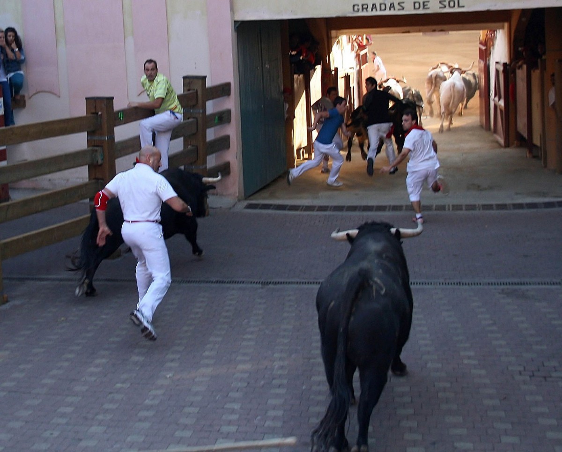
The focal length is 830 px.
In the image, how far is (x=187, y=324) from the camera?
741 cm

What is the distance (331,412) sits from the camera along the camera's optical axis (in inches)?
185

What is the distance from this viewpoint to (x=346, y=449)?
494cm

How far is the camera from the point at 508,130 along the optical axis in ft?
59.4

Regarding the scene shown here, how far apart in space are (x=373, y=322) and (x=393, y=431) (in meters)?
0.85

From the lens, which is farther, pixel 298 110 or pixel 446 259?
pixel 298 110

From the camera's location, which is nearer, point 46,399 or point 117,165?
point 46,399

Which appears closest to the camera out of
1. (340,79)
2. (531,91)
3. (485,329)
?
(485,329)

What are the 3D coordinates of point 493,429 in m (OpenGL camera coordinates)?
(1.33, -1.27, -5.17)

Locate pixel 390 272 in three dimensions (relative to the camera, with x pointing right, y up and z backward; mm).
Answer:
(697, -299, -5293)

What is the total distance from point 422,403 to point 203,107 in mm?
7021

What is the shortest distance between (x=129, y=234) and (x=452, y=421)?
121 inches

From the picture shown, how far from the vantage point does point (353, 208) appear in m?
12.1

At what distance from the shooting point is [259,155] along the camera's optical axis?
540 inches

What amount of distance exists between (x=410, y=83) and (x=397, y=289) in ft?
95.8

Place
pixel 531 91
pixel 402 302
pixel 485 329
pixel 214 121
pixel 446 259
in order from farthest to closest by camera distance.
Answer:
pixel 531 91 → pixel 214 121 → pixel 446 259 → pixel 485 329 → pixel 402 302

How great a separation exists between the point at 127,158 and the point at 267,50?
119 inches

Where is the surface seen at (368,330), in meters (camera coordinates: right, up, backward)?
(0.51, -0.61, -4.80)

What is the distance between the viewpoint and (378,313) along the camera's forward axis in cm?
485

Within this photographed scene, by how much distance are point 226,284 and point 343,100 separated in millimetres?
6259

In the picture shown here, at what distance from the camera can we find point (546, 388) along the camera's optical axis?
5797 millimetres

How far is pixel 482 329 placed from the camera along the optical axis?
277 inches
